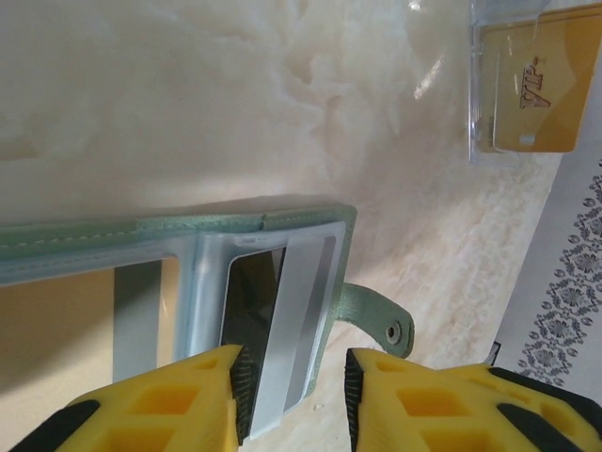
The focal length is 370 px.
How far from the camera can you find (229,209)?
122 mm

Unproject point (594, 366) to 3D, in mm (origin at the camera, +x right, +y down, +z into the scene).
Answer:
(466, 214, 570)

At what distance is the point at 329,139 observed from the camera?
146 millimetres

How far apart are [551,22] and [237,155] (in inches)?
7.13

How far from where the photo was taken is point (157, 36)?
0.089 metres

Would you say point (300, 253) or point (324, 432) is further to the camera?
point (324, 432)

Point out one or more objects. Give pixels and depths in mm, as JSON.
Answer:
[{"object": "gold VIP card", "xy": [531, 85], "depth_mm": 208}, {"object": "small snap", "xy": [394, 330], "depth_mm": 163}]

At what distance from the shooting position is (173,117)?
0.098m

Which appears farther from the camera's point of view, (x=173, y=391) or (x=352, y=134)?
(x=352, y=134)

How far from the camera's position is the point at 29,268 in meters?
0.079

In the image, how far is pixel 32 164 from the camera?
0.079 meters

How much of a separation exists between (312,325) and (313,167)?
6.9 centimetres

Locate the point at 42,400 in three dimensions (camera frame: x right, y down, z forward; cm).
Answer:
(-6.1, 4.1, 8.8)

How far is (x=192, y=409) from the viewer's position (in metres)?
0.062

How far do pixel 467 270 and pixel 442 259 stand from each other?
3.14 inches

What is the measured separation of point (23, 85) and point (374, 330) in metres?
0.154

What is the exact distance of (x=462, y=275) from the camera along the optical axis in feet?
1.120

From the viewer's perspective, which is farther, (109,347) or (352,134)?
(352,134)
